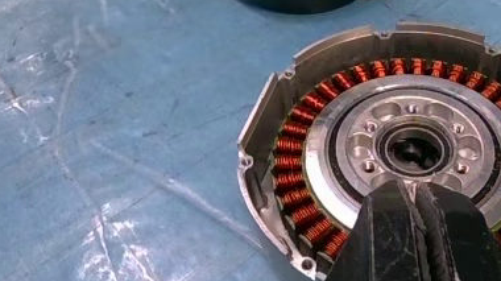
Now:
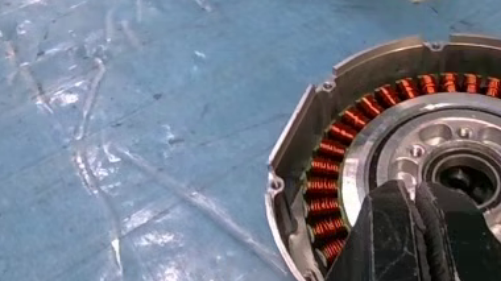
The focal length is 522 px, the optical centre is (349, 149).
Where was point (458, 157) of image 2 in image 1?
[407, 130]
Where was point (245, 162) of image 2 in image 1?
[216, 150]
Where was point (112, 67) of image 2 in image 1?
[83, 70]
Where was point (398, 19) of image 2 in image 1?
[352, 13]
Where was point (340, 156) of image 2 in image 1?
[303, 135]
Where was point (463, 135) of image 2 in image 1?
[411, 110]
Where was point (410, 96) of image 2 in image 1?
[363, 80]
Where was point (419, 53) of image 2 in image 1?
[370, 42]
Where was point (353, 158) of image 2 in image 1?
[315, 136]
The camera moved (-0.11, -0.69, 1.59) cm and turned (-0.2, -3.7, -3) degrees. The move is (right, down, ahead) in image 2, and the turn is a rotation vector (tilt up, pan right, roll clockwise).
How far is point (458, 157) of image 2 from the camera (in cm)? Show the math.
Match in image 1: (407, 130)
Lens distortion: small
Corrected for the turn = (407, 130) rotated by (0.2, 3.7, 3) degrees = (442, 132)
Shift in y = 132 - 157 = -25 px
Pixels from centre = 132 - 149 = -17 px
Depth = (focal length × move down - pixels from centre × move ahead) / shift = (522 × (-0.69) - (-17) × 1.59) / (-25) = (-360.18 - (-27.03)) / (-25) = -333.15 / (-25) = 13.3 cm
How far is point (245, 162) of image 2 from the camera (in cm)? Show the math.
Match in image 1: (216, 150)
Lens distortion: small
Corrected for the turn = (216, 150) rotated by (0.2, 3.7, 3) degrees = (252, 142)
Shift in y = 142 - 162 = -20 px
Pixels from centre = 142 - 149 = -7 px
Depth = (focal length × move down - pixels from centre × move ahead) / shift = (522 × (-0.69) - (-7) × 1.59) / (-20) = (-360.18 - (-11.13)) / (-20) = -349.05 / (-20) = 17.5 cm
